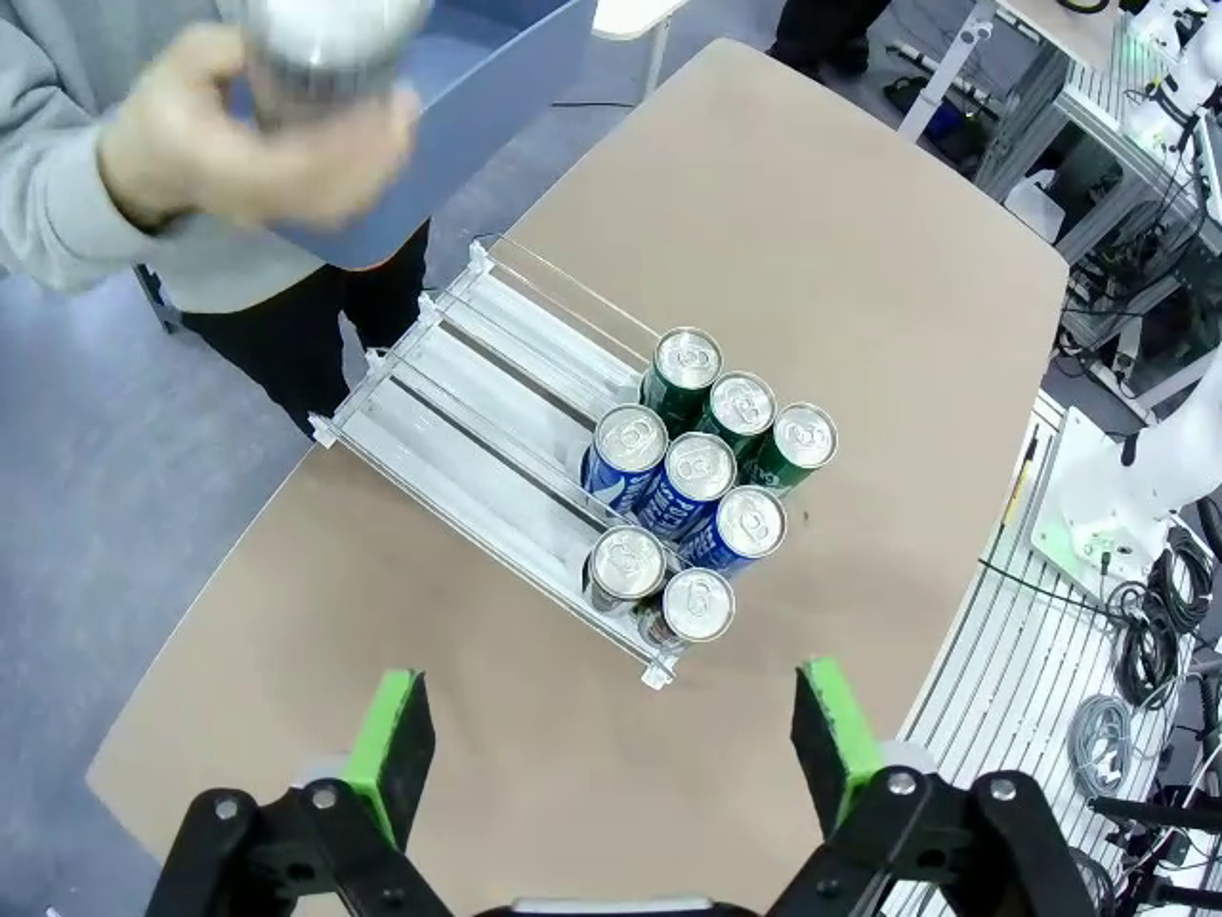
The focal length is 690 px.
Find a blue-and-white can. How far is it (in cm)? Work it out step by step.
Pixel: (625, 453)
Edges: (593, 440), (655, 471)
Size in pixels = sqrt((655 - 593)^2 + (471 - 440)^2) = 69 px
Physical size: about 4.8 cm
Distance from the camera = focal length * physical size / size in pixels = 690 * 4.8 / 69 = 48.0 cm
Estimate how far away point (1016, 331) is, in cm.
73.9
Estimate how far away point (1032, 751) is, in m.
0.71
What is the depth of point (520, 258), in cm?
67.9
